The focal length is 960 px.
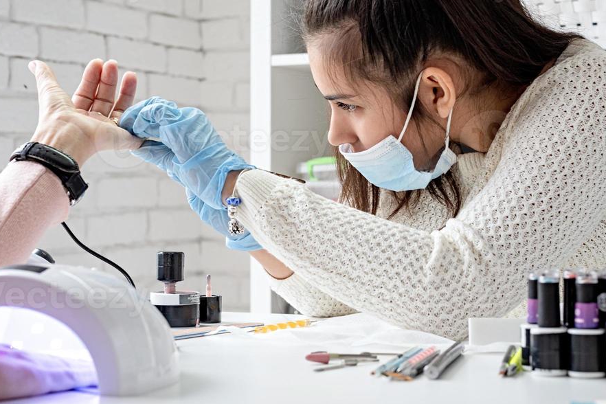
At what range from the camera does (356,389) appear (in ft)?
2.47

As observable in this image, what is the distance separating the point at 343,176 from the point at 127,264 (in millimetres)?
1170

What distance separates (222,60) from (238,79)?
8 centimetres

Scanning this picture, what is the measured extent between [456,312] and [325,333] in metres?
0.16

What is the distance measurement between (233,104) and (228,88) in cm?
5

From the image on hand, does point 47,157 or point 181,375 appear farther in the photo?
point 47,157

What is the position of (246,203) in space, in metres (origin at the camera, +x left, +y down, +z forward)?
(0.07, 0.00, 1.19)

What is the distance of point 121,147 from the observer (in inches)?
49.0

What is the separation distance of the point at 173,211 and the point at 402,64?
156 centimetres

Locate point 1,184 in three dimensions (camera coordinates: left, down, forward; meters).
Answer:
(0.31, -0.02, 1.00)

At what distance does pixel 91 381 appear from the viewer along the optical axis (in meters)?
0.77

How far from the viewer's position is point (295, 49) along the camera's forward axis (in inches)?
84.0

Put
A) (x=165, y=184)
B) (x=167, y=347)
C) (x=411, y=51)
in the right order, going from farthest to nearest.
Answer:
(x=165, y=184)
(x=411, y=51)
(x=167, y=347)

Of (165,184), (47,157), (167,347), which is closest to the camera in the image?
(167,347)

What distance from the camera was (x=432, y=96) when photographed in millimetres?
1353

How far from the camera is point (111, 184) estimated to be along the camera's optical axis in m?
2.56

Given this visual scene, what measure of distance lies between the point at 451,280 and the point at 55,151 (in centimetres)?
46

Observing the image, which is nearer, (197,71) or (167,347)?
(167,347)

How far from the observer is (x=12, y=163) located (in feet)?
3.37

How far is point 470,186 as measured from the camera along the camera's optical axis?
1.44 metres

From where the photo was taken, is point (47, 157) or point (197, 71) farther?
point (197, 71)

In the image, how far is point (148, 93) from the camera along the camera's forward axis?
8.81 feet

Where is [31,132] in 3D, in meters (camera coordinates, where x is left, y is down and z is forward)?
(0.64, -0.16, 2.30)
